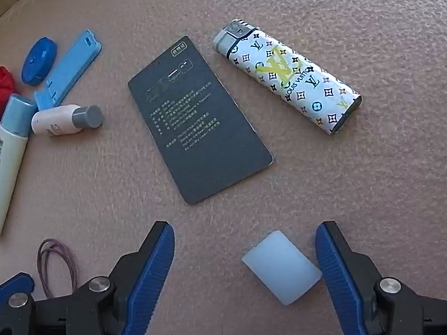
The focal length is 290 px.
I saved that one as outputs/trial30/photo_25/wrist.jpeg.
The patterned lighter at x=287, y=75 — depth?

132 mm

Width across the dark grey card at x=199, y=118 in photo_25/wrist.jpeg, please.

50 mm

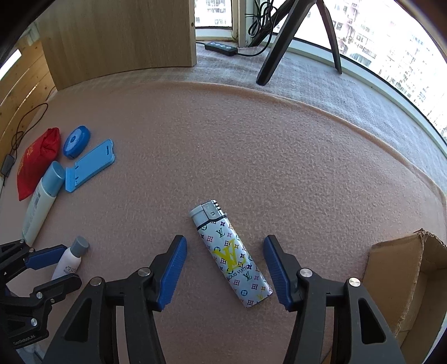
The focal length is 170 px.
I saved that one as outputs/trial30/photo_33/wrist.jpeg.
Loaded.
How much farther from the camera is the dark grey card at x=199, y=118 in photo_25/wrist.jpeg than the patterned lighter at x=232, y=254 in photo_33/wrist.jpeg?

43 mm

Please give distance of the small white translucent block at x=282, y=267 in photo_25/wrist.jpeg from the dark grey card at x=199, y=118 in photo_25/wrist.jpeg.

86 mm

